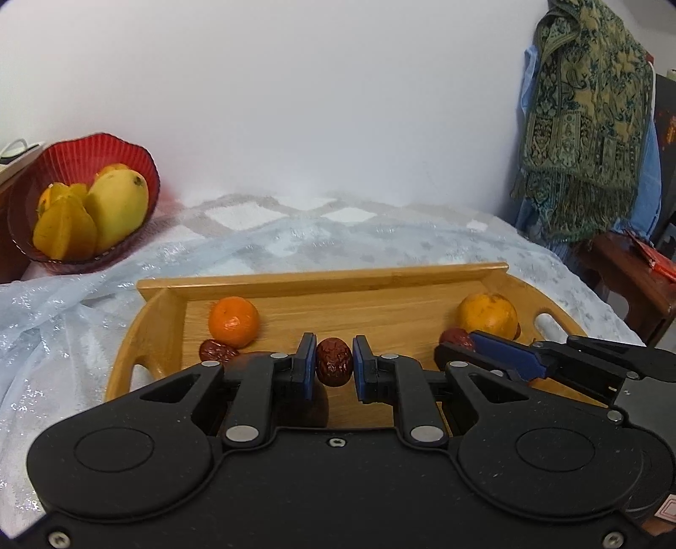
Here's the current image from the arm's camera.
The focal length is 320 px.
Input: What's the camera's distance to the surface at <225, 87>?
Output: Approximately 402 mm.
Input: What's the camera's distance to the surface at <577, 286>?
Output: Approximately 394 mm.
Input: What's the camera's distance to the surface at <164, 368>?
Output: Approximately 175 mm.
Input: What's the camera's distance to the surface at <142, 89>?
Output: Approximately 356 mm.
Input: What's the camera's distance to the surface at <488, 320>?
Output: Approximately 212 mm.
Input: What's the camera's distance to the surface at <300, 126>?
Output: Approximately 475 mm.
